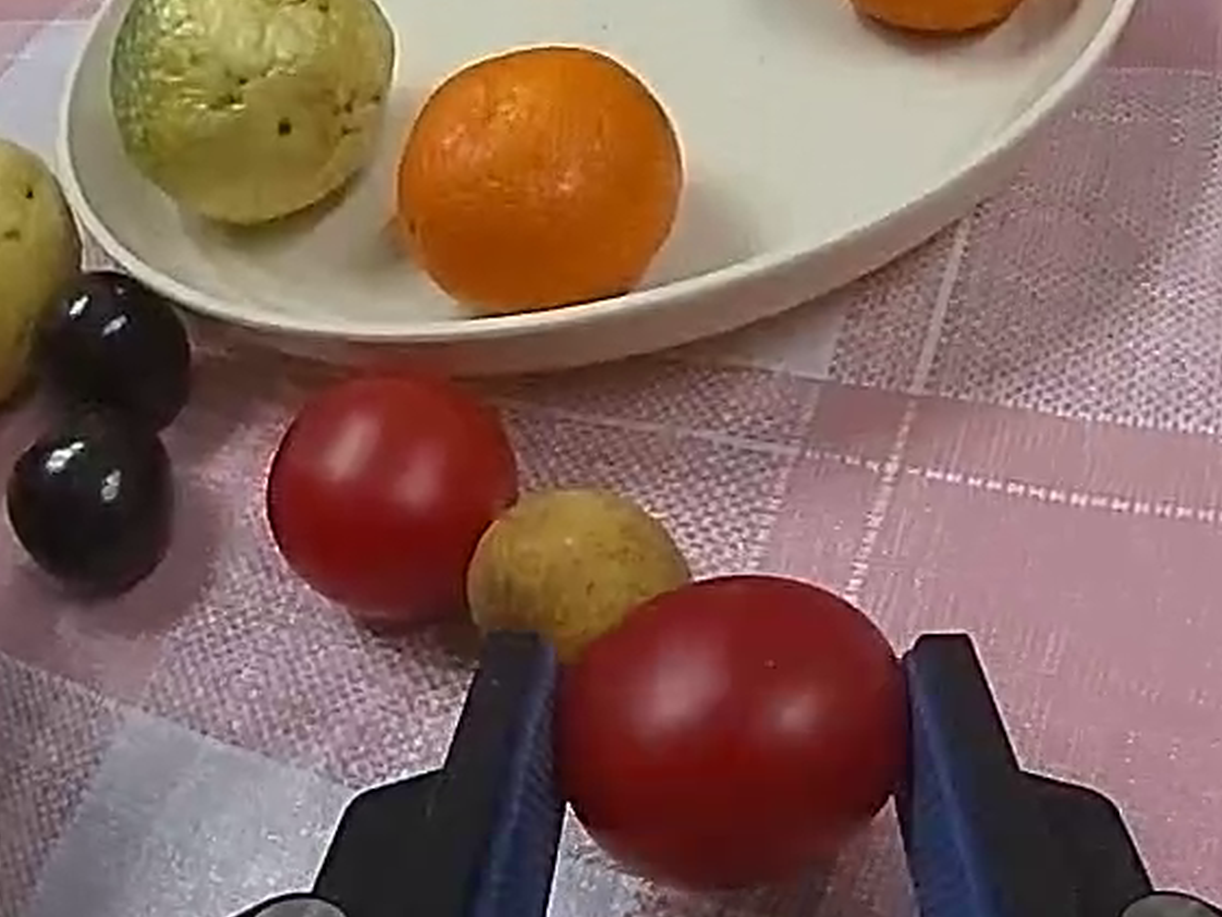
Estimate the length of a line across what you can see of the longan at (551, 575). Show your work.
Physical span ≈ 2.3 cm
Edges: (477, 628), (643, 511)
Span in pixels = √((643 - 477)² + (628 - 511)²) = 203 px
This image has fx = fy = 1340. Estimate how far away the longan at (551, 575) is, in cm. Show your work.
Depth = focal length × physical span / span in pixels = 1340 × 2.3 / 203 = 15.2 cm
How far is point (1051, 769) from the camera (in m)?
0.140
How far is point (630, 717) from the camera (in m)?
0.107
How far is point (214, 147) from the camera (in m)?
0.190
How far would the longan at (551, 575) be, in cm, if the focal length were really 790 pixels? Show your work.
Depth = focal length × physical span / span in pixels = 790 × 2.3 / 203 = 9.0 cm
